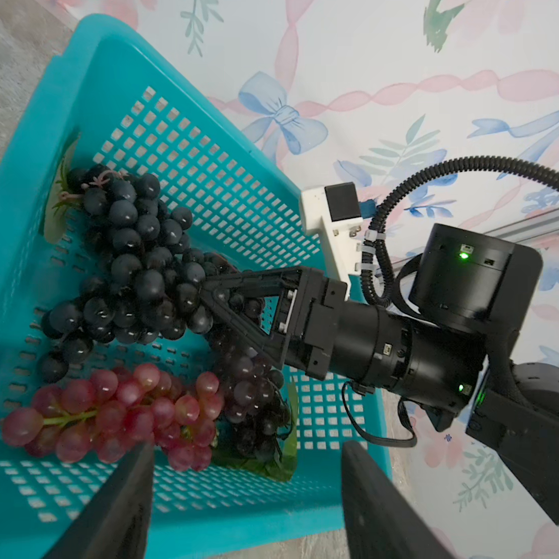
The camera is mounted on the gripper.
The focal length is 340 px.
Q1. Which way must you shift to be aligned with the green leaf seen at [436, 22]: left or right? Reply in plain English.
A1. Right.

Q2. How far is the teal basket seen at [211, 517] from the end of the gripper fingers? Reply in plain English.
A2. Distance is 9.6 centimeters.

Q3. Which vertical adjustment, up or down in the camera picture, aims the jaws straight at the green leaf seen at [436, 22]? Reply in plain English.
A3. Up from the camera's view.

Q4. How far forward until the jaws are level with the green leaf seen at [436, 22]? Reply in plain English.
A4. 36.4 centimeters from the fingertips.

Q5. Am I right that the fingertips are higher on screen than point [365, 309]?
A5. No.

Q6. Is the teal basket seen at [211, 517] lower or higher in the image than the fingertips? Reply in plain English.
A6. The teal basket seen at [211, 517] is lower in the image.

